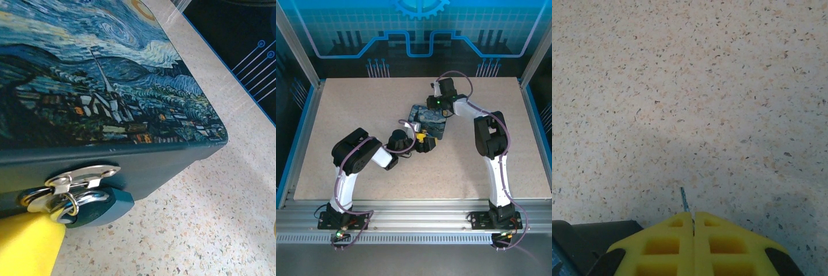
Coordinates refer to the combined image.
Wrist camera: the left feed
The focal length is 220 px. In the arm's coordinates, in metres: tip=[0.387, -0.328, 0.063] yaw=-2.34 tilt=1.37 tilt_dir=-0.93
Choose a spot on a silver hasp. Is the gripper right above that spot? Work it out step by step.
Silver hasp: pixel (82, 175)
Where the gripper would land: (110, 256)
Gap right in the image ≈ -0.043 m
Gap up in the image ≈ -0.005 m (measured parallel to the ground, though from here the point appears above the landing spot)
Image right, in the arm's axes = (cos(yaw), sin(yaw)) = (cos(-2.34), sin(-2.34)) = (-0.696, -0.718)
Image up, in the arm's axes = (-sin(yaw), cos(yaw)) = (0.718, -0.696)
Move = gap right · image right + gap up · image up = -0.043 · (-0.696, -0.718) + (-0.005) · (0.718, -0.696) = (0.026, 0.034) m
Target = tip + move = (0.387, -0.328) + (0.026, 0.034) = (0.413, -0.294) m
Length of the move = √(0.026² + 0.034²) = 0.043 m
Lined up (within 0.02 m)? 0.043 ≥ 0.02, so no
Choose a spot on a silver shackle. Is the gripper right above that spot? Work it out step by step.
Silver shackle: pixel (86, 200)
Where the gripper would land: (110, 256)
Gap right in the image ≈ -0.034 m
Gap up in the image ≈ -0.001 m
Image right, in the arm's axes = (cos(yaw), sin(yaw)) = (cos(-2.34), sin(-2.34)) = (-0.696, -0.718)
Image up, in the arm's axes = (-sin(yaw), cos(yaw)) = (0.718, -0.696)
Move = gap right · image right + gap up · image up = -0.034 · (-0.696, -0.718) + (-0.001) · (0.718, -0.696) = (0.023, 0.025) m
Target = tip + move = (0.387, -0.328) + (0.023, 0.025) = (0.410, -0.303) m
Length of the move = √(0.023² + 0.025²) = 0.034 m
Lined up (within 0.02 m)? 0.034 ≥ 0.02, so no
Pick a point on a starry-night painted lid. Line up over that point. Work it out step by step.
Starry-night painted lid: pixel (68, 86)
Where the gripper would land: (110, 256)
Gap right in the image ≈ -0.058 m
Gap up in the image ≈ 0.012 m
Image right, in the arm's axes = (cos(yaw), sin(yaw)) = (cos(-2.34), sin(-2.34)) = (-0.696, -0.718)
Image up, in the arm's axes = (-sin(yaw), cos(yaw)) = (0.718, -0.696)
Move = gap right · image right + gap up · image up = -0.058 · (-0.696, -0.718) + 0.012 · (0.718, -0.696) = (0.049, 0.033) m
Target = tip + move = (0.387, -0.328) + (0.049, 0.033) = (0.436, -0.295) m
Length of the move = √(0.049² + 0.033²) = 0.059 m
Lined up already (within 0.02 m)? 0.059 ≥ 0.02, so no
